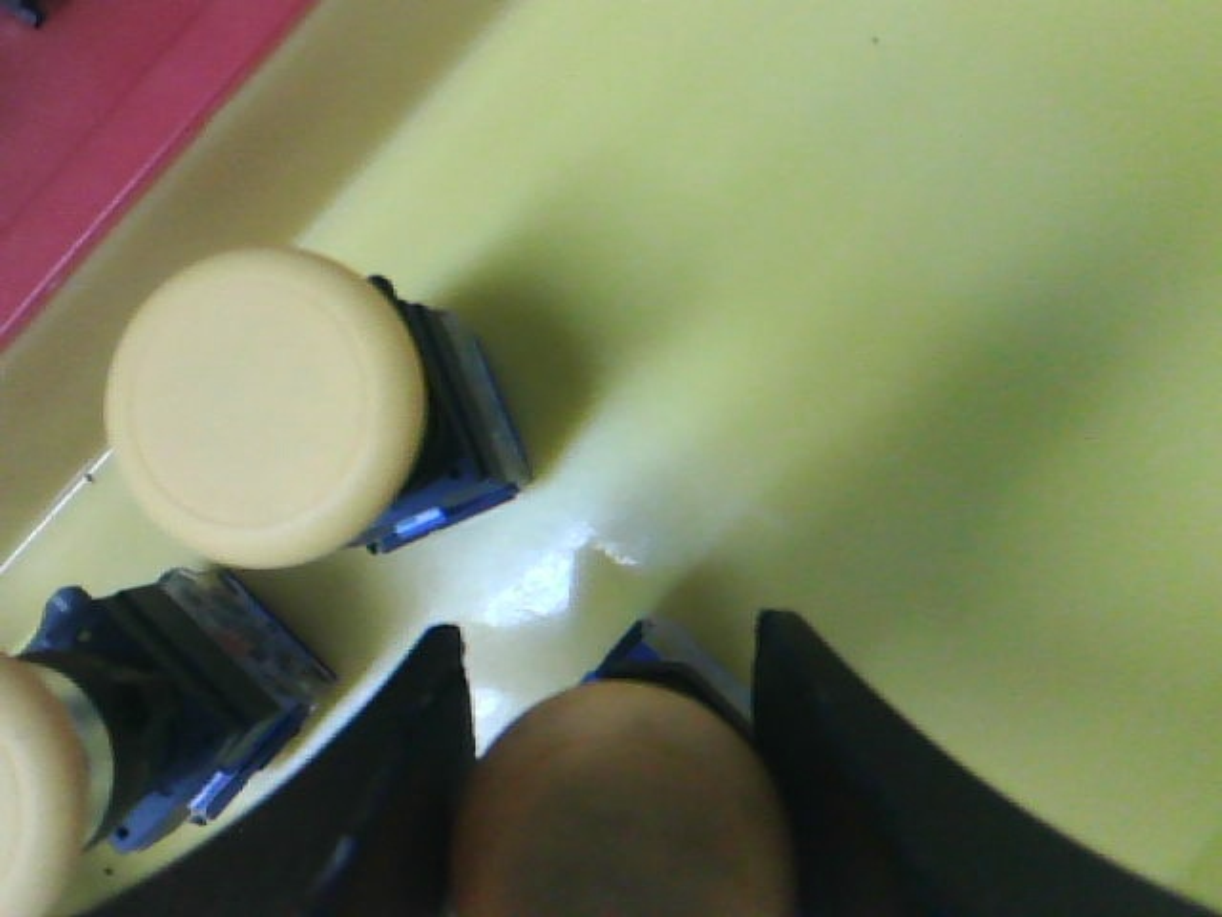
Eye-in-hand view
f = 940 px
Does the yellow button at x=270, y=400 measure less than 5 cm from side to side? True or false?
true
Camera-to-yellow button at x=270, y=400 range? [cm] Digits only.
11.1
